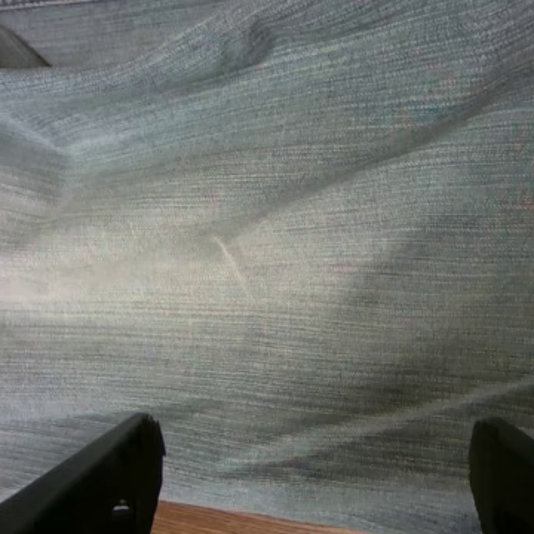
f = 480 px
**Question:** would 5 cm of forward travel leave the gripper short of the shorts @ column 288, row 223
**Answer:** yes

**Question:** For alignment with the shorts @ column 288, row 223, what lateral step should the arm take? Reply in plain English.
**Answer:** Roughly 1.1 cm to the left.

